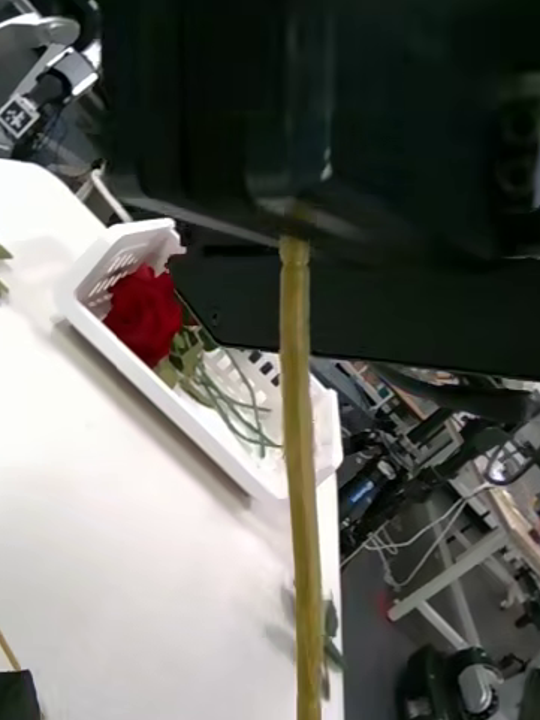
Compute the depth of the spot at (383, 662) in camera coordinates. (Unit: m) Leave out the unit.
2.269
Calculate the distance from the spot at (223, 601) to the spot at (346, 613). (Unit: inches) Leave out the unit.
80.0
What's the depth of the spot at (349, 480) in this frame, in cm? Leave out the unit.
127.2
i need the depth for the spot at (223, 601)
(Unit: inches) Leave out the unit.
20.2
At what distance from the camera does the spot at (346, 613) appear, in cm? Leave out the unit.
233.5
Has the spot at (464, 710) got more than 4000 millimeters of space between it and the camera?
no
